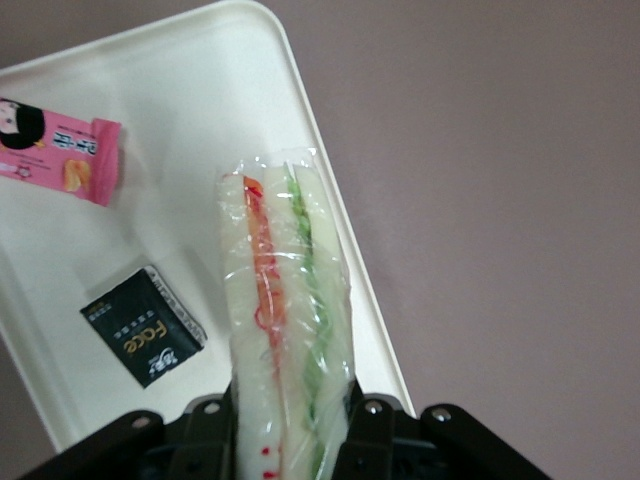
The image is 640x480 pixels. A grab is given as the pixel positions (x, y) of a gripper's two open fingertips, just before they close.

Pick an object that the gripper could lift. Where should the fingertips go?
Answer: [[108, 360], [190, 278]]

